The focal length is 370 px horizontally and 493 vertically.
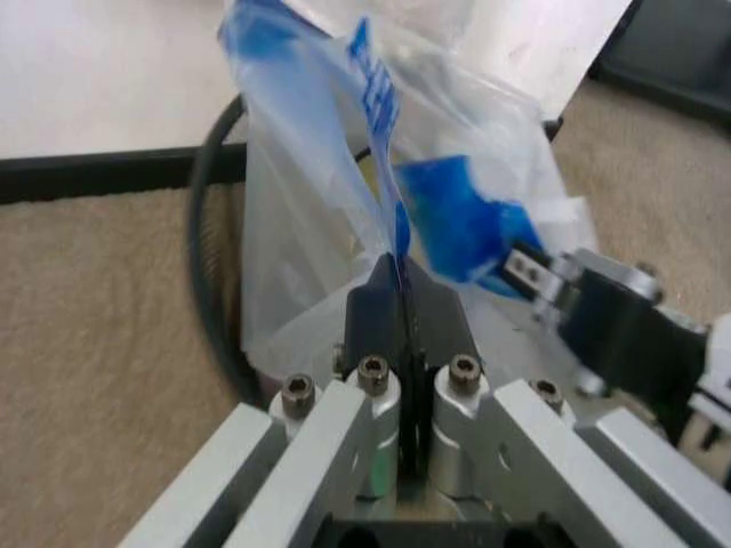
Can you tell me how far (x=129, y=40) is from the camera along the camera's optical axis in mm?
364

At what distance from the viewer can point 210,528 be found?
0.061m

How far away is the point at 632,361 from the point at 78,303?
1.665 ft

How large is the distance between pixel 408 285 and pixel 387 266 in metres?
0.012

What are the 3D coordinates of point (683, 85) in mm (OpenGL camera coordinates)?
(733, 330, -840)

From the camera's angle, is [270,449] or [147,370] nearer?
[270,449]

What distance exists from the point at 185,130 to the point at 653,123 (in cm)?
101.1

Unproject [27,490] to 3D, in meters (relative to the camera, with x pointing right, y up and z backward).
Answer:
(-0.309, -0.147, -0.340)

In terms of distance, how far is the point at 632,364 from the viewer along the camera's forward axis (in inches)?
5.68

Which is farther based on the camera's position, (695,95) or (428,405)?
(695,95)

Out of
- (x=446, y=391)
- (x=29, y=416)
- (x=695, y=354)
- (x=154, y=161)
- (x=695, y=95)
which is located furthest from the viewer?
(x=695, y=95)

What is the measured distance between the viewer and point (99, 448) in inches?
14.44

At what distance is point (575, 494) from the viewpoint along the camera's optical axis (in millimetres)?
58

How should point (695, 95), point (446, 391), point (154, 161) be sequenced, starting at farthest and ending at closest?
point (695, 95) → point (154, 161) → point (446, 391)

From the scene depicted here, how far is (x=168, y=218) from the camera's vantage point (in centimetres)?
48.2

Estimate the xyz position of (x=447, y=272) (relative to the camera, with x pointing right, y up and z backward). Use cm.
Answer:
(5.5, 0.2, -24.4)

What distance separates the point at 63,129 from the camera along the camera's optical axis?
403 millimetres

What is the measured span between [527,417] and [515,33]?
1.845ft

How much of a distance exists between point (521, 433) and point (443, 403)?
0.065 ft

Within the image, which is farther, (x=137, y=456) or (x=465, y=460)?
(x=137, y=456)

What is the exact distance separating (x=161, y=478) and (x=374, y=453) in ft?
1.209

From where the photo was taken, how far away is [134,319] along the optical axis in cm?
42.5

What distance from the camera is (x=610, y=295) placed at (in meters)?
0.150
